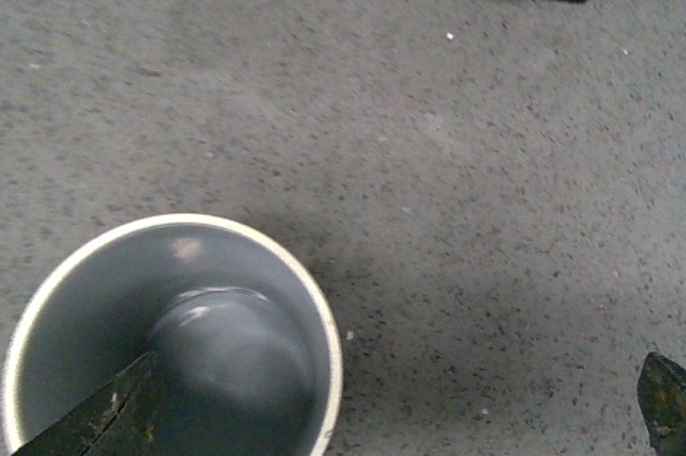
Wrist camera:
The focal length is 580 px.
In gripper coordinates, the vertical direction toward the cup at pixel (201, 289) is down.
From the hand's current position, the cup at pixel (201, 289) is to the left.
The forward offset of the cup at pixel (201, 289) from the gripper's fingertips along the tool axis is 110 mm.
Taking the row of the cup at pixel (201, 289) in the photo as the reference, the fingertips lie below it.
